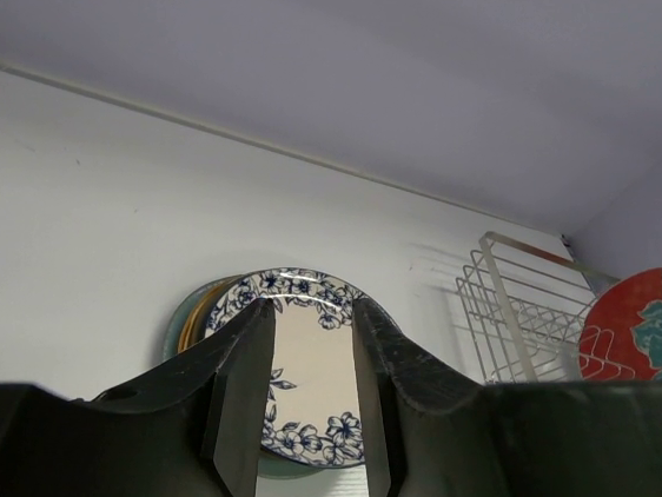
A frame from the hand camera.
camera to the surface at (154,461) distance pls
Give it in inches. about 2 inches
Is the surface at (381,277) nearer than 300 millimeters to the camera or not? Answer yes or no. no
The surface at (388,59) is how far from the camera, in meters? about 0.68 meters
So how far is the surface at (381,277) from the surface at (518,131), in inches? about 16 inches
